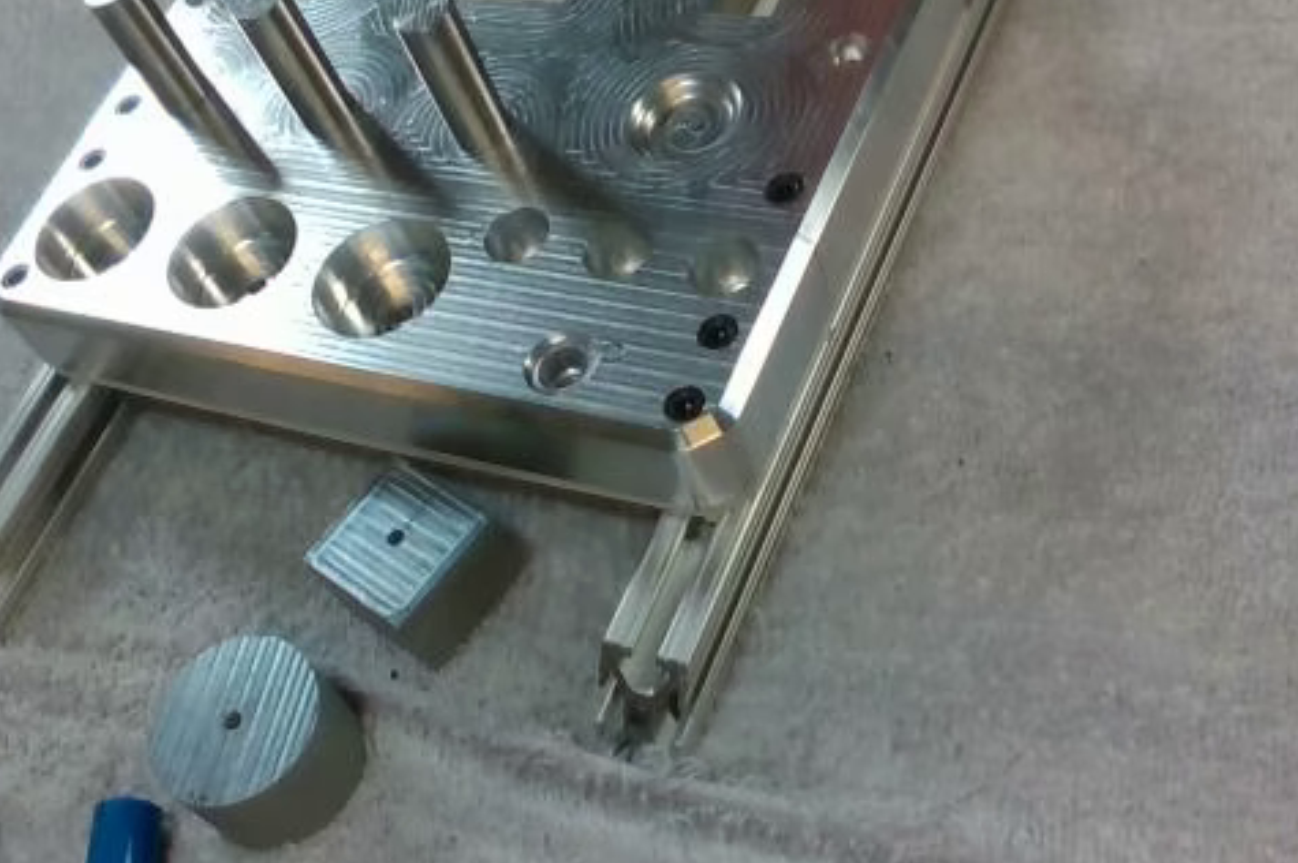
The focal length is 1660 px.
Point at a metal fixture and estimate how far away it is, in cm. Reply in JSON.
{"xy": [605, 288], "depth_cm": 42.8}
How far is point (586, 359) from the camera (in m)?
0.42
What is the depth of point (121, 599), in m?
0.50
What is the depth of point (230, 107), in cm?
50.9
